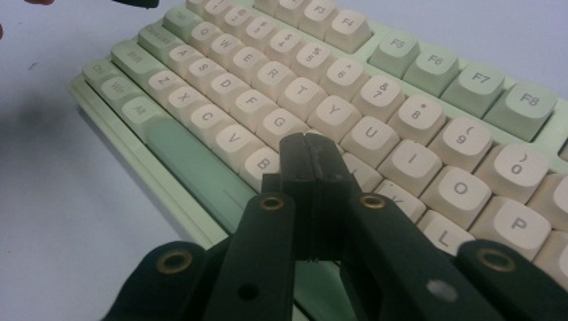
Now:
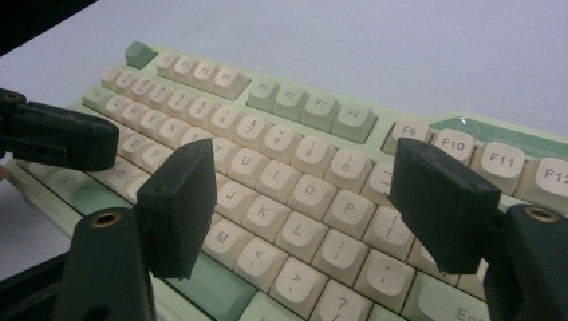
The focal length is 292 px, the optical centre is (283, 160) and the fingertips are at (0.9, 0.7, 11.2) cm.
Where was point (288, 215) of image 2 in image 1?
[421, 215]
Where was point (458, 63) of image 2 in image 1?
out of view
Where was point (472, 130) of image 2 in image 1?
out of view
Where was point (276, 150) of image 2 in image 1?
[414, 127]
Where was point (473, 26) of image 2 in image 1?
out of view
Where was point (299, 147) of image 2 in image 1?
[448, 130]
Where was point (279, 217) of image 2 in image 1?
[416, 214]
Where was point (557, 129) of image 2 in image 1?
out of view
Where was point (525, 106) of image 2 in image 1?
out of view
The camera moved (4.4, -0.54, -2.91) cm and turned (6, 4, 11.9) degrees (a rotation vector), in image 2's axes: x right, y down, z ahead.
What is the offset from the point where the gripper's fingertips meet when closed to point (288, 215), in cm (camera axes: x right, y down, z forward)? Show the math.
Match in image 1: (421, 215)
Lens distortion: small
Without the rotation = (421, 215) rotated by (-6, -4, -11.9) degrees = (411, 217)
Parallax in x = 411 - 288 = 123 px
Pixels from centre = 411 - 283 = 128 px
Depth = (focal length * move right - pixels from centre * move ahead) / parallax = (292 * 4.4 - 128 * (-2.91)) / 123 = (1284.8 - (-372.48)) / 123 = 1657.28 / 123 = 13.5 cm
Right of the camera = (x - centre x) * depth / focal length = (288 - 283) * 13.5 / 292 = 0.2 cm
Down from the camera = (y - centre y) * depth / focal length = (215 - 160) * 13.5 / 292 = 2.5 cm
From the fingertips = (right, down, depth) - fingertips = (0.2, 2.5, 13.5) - (0.9, 0.7, 11.2) = (-0.7, 1.8, 2.3) cm
Between the fingers? no
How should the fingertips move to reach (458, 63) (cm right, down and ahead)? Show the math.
Match in image 1: out of view, so can't triangulate
Depth by eye ~ 21.2 cm
Right of the camera ~ 12.9 cm
Down from the camera ~ -7.1 cm
From the fingertips = (right, down, depth) - fingertips = (12.9, -7.1, 21.2) - (0.9, 0.7, 11.2) = (12.0, -7.8, 10.0) cm
Between the fingers? no
